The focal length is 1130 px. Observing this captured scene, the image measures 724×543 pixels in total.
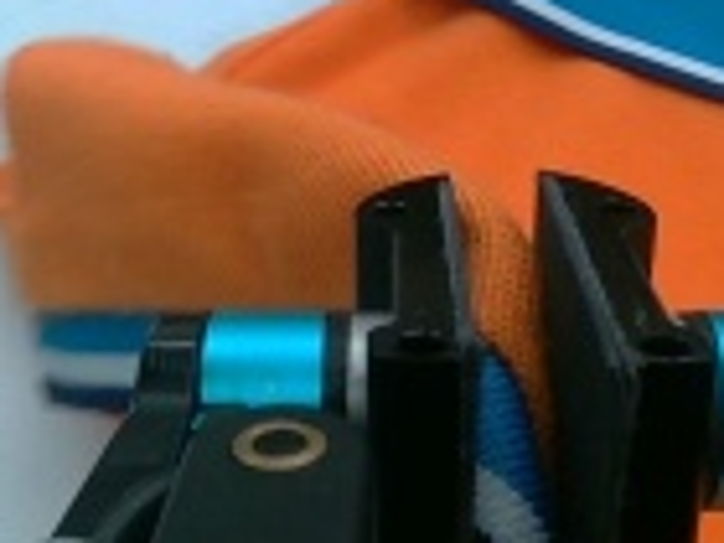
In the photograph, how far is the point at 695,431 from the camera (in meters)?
0.083

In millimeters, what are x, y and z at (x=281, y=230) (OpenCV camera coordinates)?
(-11, -6, 151)

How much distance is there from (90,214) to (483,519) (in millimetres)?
108

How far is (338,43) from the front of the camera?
0.248 metres

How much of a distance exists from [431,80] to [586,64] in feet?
0.110

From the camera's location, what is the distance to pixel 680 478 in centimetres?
8.4

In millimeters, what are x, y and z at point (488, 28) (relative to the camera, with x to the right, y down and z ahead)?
(28, -53, 245)

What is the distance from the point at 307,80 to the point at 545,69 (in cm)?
5.1

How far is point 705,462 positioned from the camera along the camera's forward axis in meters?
0.084

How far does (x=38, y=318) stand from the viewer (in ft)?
0.689

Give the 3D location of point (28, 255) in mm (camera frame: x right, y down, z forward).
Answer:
(-58, -3, 197)

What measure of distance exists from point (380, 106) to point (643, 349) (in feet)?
0.527

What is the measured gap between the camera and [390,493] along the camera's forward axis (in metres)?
0.085

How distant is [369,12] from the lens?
9.90 inches

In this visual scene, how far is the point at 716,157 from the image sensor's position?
22.2 cm

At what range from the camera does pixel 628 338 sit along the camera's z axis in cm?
8.4

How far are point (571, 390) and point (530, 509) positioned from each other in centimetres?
1.1
